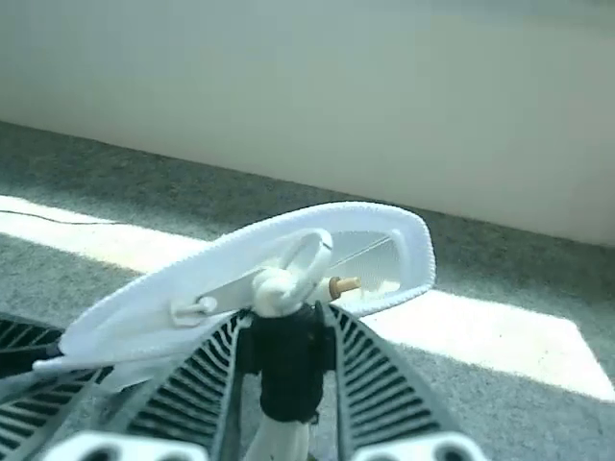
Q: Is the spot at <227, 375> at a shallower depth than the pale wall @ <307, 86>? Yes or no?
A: yes
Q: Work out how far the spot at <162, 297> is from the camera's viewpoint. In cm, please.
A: 12.5 centimeters
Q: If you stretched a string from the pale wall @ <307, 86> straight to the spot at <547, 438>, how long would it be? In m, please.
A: 0.360 meters
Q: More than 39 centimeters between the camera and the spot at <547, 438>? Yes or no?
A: no
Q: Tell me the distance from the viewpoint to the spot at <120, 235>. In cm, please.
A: 40.0 centimeters
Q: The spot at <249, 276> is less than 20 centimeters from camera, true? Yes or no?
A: yes
